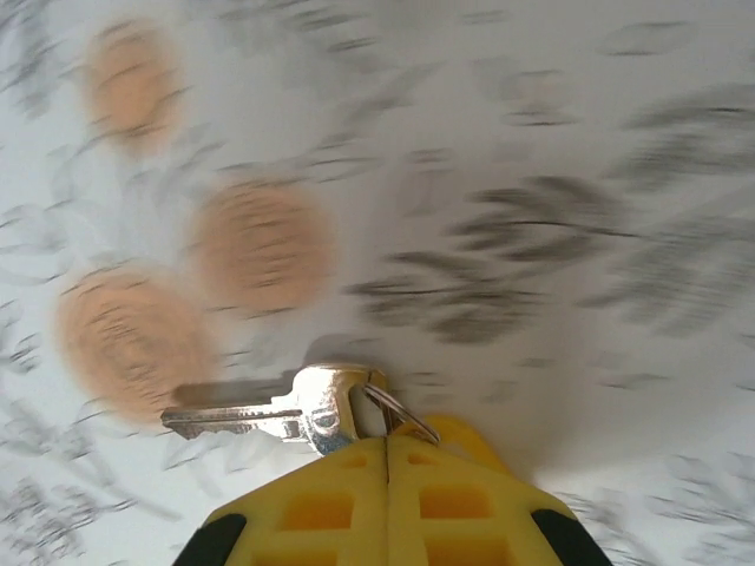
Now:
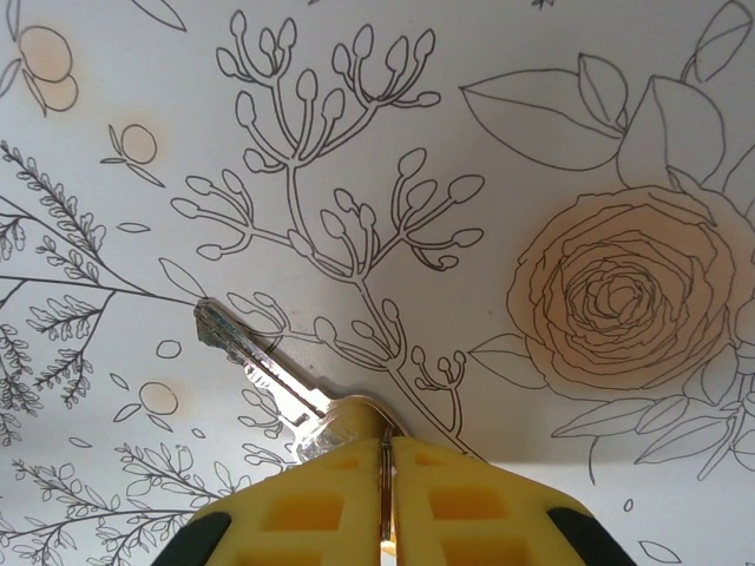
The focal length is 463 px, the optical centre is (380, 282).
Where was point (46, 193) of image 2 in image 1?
out of view
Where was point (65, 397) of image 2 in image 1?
out of view
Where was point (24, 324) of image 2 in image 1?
out of view
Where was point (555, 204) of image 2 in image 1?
[59, 304]
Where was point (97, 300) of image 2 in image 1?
out of view
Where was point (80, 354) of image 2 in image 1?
out of view
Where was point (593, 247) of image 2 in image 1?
[95, 322]
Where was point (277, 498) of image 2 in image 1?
on the gripper
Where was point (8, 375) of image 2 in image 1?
out of view
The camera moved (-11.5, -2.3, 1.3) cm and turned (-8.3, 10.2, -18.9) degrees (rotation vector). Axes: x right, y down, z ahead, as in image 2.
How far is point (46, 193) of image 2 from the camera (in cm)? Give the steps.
Match in image 1: out of view, so can't triangulate
Depth by eye ≈ 8.8 cm
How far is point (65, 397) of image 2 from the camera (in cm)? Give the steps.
Match in image 1: out of view, so can't triangulate
Depth by eye ≈ 10.6 cm
